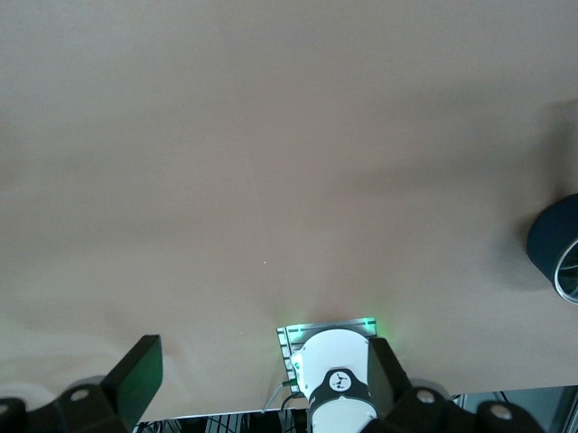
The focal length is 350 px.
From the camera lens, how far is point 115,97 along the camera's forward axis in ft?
1.568

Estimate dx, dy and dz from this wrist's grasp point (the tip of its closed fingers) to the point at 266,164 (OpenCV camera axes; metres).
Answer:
(-0.026, -0.140, 0.360)

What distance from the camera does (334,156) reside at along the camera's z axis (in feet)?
1.696

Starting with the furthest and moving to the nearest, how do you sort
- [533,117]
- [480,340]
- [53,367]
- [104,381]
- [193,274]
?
[53,367], [480,340], [193,274], [533,117], [104,381]

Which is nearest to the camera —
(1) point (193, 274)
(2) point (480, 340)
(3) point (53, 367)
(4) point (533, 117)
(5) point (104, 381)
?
(5) point (104, 381)

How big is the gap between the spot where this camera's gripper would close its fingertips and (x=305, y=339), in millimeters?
577

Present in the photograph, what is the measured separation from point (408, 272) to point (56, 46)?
0.628 m

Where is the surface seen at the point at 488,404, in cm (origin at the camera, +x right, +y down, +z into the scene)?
(5.6, 5.4, 9.9)

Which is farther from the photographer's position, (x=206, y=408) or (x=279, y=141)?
(x=206, y=408)

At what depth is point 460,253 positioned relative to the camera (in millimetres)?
598

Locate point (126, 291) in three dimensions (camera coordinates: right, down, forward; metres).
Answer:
(-0.305, 0.137, 0.644)

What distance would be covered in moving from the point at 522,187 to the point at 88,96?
0.652 m

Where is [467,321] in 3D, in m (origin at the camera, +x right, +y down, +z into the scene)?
(0.342, 0.202, 0.675)

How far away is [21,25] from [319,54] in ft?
1.239

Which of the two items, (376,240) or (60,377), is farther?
(60,377)

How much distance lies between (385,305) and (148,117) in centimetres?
51.4

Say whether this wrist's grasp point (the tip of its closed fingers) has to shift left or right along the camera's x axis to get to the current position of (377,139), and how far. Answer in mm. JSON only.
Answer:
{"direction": "right", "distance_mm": 135}

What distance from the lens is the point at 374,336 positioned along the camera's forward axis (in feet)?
2.284

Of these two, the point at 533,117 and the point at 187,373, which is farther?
the point at 187,373

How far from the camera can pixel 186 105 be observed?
18.98 inches

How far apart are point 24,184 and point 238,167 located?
0.339 meters

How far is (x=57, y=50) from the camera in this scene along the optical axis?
0.450 m

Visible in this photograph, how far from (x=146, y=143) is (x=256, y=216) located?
19.6cm

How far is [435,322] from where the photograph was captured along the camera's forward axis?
67.7 centimetres

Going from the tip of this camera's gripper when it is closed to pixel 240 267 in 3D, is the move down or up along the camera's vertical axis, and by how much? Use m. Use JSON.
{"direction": "down", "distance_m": 0.028}

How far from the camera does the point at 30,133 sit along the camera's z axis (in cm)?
50.2

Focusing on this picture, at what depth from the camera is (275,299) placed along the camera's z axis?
0.651m
